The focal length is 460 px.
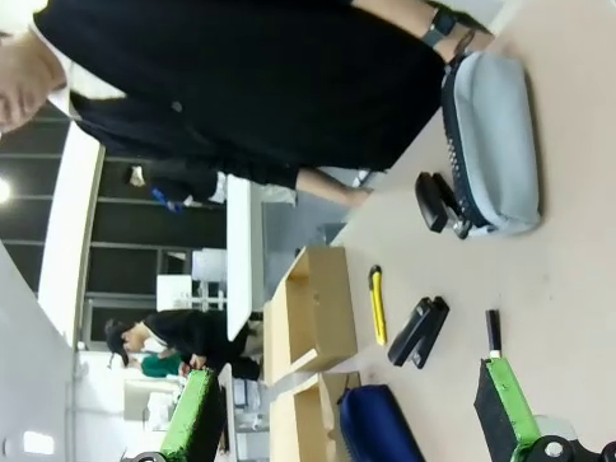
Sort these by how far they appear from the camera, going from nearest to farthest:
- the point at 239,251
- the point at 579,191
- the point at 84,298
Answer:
the point at 579,191 < the point at 239,251 < the point at 84,298

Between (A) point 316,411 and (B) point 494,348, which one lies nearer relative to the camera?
(B) point 494,348

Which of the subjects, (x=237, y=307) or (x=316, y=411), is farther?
(x=237, y=307)

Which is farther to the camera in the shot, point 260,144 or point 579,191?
point 260,144

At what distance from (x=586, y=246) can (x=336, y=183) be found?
656 mm

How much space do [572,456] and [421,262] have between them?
2.056 feet

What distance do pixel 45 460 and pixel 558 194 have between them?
488.0 centimetres

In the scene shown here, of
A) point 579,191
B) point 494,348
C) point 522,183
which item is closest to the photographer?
point 579,191

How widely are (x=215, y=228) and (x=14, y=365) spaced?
359.3 centimetres

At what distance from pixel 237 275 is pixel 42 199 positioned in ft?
14.000

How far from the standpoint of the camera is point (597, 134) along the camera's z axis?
15.27 inches

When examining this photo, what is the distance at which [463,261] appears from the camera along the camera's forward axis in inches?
23.40

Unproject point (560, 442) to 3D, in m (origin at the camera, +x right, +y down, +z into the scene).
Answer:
(0.057, 0.047, 0.087)

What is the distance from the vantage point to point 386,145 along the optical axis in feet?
2.779

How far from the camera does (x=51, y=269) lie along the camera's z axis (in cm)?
509.2

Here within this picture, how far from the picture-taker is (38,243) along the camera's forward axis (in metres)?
5.116

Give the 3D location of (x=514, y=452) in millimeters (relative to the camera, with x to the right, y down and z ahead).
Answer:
(47, 50, 91)

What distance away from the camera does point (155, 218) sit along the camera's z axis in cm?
618.3

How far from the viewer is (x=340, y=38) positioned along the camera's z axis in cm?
67.9

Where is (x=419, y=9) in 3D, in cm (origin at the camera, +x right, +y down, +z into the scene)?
(16.6, -33.9, 64.3)

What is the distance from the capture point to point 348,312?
3.035 ft

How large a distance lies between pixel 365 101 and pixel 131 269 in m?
5.680

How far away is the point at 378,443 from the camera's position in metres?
0.668
